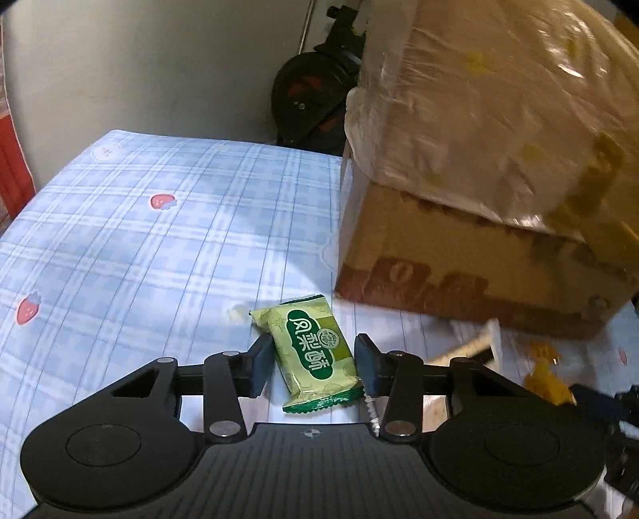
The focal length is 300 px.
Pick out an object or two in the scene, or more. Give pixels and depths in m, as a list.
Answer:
- cardboard box (459, 276): 0.169 m
- green snack packet (315, 351): 0.157 m

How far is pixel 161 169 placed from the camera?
296 mm

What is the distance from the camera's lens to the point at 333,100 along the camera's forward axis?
0.996 meters

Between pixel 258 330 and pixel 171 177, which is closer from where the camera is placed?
pixel 258 330

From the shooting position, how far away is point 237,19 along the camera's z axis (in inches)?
32.84

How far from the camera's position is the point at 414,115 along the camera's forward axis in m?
0.107

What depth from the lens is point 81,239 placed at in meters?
0.206

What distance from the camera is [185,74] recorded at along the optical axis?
84.3 cm

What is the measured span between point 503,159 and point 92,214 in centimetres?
32.5

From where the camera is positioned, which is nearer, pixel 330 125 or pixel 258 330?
pixel 258 330

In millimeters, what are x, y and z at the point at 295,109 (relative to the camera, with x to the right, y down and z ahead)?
(-81, -662, 1123)

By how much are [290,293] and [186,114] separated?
42.72 inches

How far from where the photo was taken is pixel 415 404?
69 mm

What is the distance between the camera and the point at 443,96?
0.096 meters

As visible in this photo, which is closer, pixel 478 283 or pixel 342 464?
pixel 342 464

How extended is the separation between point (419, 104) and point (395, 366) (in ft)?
0.333

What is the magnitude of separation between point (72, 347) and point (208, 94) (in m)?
1.149

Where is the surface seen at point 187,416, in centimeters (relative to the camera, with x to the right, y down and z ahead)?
(-6.8, 8.0, 13.6)
